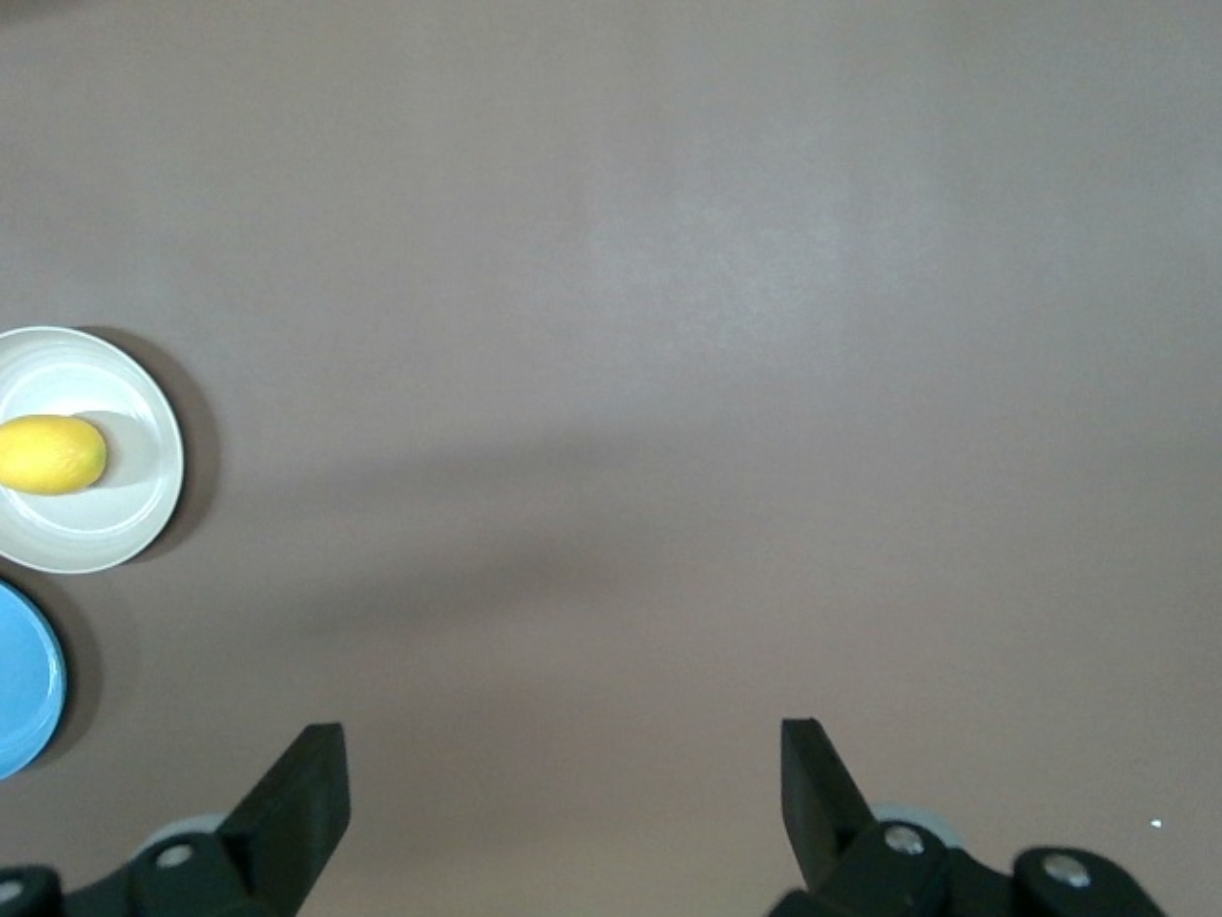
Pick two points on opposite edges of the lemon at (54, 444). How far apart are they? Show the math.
Physical size ≈ 6.0 cm
Edge pixels: (54, 415), (54, 495)
Apparent size = 495 - 415 = 80 px
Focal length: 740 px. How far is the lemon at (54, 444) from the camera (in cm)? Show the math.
Distance from the camera = focal length * physical size / apparent size = 740 * 6.0 / 80 = 55.5 cm
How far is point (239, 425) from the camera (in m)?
0.597
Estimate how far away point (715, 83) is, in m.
0.557
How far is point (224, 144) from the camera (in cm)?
57.0
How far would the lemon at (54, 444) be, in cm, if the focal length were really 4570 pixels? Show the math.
Distance from the camera = focal length * physical size / apparent size = 4570 * 6.0 / 80 = 342.8 cm
